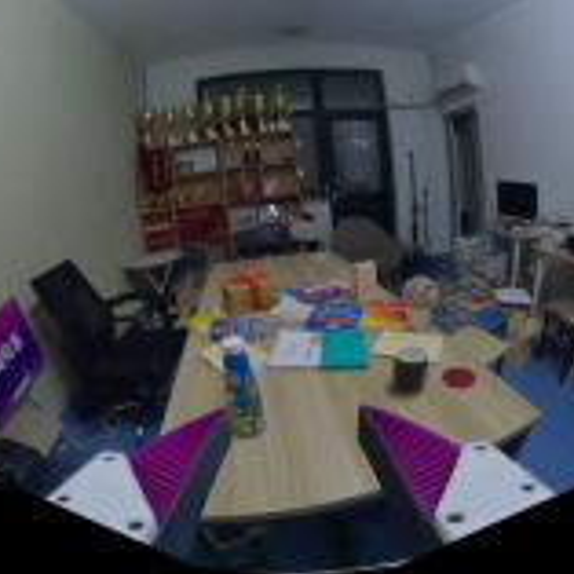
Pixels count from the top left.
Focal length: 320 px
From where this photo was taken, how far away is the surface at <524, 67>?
165.4cm
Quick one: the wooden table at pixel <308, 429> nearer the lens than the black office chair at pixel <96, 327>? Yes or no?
yes
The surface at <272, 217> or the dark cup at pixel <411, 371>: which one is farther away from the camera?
the surface at <272, 217>
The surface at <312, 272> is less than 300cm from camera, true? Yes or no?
yes
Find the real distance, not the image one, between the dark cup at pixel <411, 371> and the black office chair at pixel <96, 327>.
165.5cm
